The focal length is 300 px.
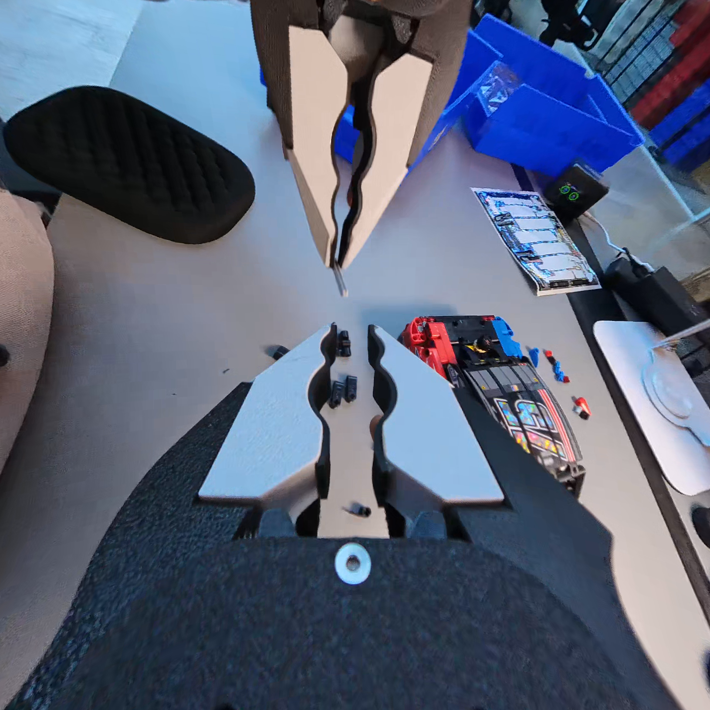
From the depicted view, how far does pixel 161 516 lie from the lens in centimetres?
6.0

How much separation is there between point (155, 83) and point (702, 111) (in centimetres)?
522.9

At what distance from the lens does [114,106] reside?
275 millimetres

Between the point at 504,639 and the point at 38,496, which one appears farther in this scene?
the point at 38,496

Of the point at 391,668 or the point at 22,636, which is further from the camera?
the point at 22,636

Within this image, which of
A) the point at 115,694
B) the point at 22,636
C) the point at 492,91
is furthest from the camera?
the point at 492,91

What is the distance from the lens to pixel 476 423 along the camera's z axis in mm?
81

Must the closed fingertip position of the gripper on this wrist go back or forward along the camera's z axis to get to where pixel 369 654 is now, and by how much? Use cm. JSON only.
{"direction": "back", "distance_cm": 11.2}

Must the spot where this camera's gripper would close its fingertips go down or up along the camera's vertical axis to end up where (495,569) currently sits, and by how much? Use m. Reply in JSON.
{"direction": "down", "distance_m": 0.050}

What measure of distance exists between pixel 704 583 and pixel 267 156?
25.38 inches

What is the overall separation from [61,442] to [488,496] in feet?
0.794

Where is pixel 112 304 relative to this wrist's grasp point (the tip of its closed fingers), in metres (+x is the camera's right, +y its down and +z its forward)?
(-0.182, -0.024, 0.072)

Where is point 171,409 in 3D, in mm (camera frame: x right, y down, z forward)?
(-129, 38, 209)

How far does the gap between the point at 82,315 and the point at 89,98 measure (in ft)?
0.707

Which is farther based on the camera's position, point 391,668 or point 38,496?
point 38,496

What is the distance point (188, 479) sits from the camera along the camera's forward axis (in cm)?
6.7

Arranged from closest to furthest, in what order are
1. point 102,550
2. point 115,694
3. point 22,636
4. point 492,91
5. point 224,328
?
point 115,694
point 102,550
point 22,636
point 224,328
point 492,91

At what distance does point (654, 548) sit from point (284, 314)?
43.0 centimetres

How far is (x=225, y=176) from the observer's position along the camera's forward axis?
28.7cm

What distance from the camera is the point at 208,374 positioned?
22.7 cm

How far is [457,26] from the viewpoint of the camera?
0.421ft

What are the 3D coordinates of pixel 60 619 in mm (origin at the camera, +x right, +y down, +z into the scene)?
(-153, 137, 155)

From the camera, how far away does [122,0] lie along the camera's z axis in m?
1.425

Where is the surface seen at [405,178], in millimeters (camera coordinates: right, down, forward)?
(71, -246, 414)

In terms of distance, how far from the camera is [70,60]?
1177mm

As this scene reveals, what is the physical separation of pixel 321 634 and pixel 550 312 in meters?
0.455

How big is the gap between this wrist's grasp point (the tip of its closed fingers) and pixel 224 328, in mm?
142
